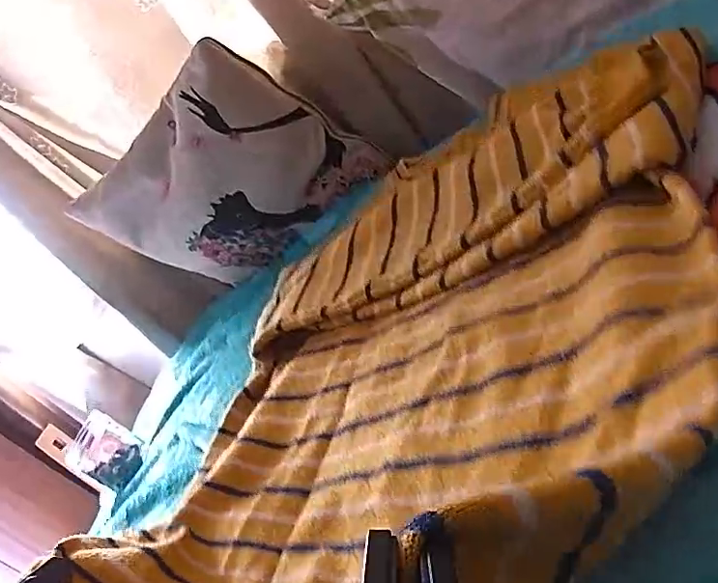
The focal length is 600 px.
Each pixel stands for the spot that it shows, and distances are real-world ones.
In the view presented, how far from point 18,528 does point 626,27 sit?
2.136 m

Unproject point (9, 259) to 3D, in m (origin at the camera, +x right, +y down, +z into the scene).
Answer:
(-0.742, -0.096, 1.108)

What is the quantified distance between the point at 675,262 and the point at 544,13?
0.327 metres

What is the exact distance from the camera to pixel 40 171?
0.864 m

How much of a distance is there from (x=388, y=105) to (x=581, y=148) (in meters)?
0.377

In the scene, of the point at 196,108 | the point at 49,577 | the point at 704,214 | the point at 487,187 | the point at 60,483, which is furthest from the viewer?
the point at 60,483

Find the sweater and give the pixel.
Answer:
(503, 345)

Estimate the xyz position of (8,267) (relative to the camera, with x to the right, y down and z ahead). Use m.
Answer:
(-0.760, -0.079, 1.132)

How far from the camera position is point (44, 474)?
181.8 cm

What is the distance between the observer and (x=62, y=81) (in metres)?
0.740

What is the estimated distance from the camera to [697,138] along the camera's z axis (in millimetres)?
289

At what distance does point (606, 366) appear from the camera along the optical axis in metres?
0.214

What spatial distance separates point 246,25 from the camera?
60.7 cm

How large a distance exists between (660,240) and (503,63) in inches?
13.31

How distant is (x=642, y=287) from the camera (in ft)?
0.747

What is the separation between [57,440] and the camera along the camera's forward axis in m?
1.640

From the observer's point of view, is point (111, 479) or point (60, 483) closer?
point (111, 479)

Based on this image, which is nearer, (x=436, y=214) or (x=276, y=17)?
(x=436, y=214)
